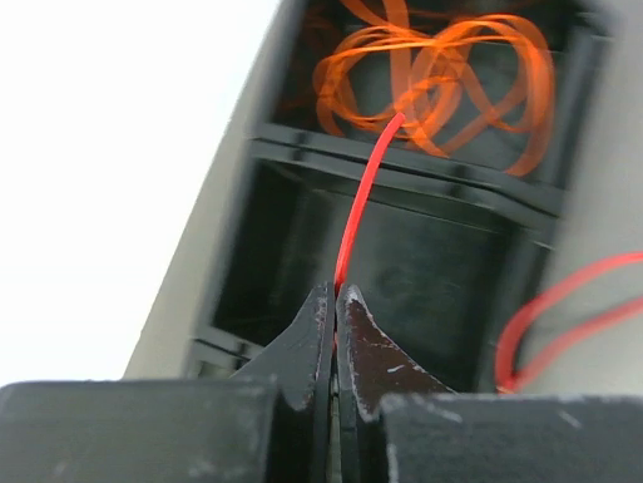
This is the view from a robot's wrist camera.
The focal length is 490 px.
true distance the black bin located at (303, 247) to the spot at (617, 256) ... 0.20 m
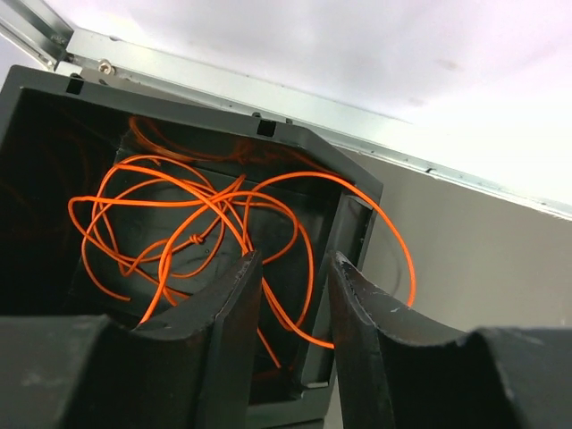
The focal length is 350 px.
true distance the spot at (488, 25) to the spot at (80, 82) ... 0.17 m
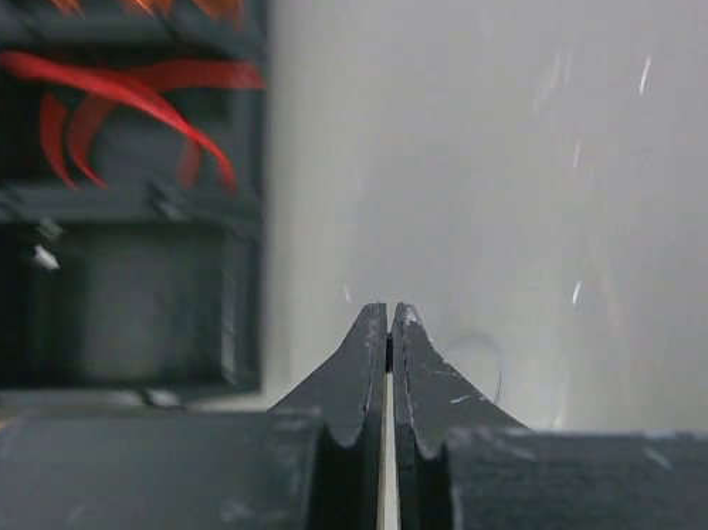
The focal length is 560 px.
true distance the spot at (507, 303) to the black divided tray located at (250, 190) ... 0.20 m
